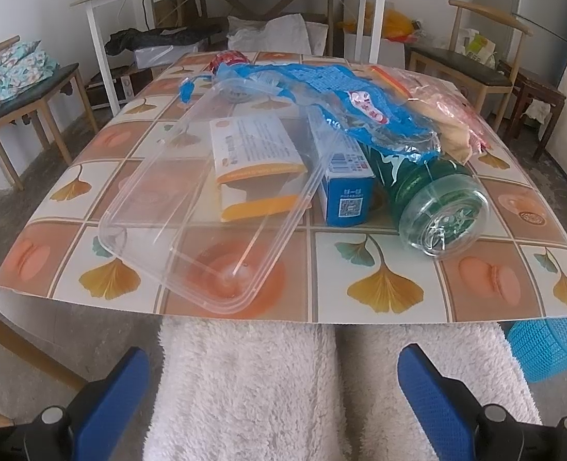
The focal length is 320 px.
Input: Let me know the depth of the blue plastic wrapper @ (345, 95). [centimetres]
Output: 21 cm
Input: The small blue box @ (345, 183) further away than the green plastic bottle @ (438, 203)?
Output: yes
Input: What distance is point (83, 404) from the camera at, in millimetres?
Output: 63 mm
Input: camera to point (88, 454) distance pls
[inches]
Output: 2 in
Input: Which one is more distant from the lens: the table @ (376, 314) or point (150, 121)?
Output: point (150, 121)
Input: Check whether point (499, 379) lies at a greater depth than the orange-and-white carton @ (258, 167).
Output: no
